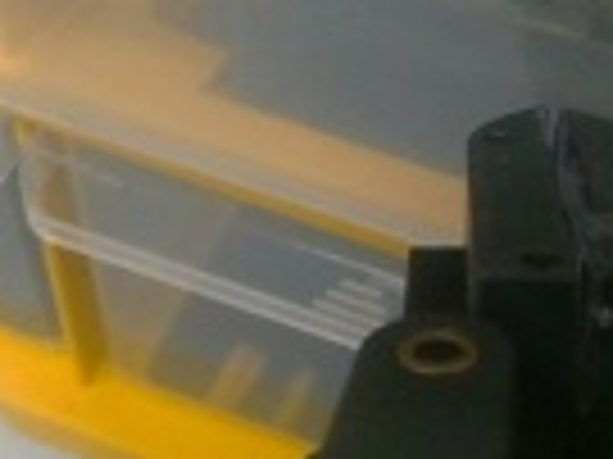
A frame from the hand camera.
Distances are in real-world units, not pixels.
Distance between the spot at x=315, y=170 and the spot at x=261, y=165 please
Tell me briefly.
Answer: The spot at x=315, y=170 and the spot at x=261, y=165 are 0.008m apart.
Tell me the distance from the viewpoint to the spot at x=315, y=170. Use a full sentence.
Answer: The distance from the camera to the spot at x=315, y=170 is 0.141m.
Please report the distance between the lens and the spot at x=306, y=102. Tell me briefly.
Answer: Measured from the camera, the spot at x=306, y=102 is 0.133m away.
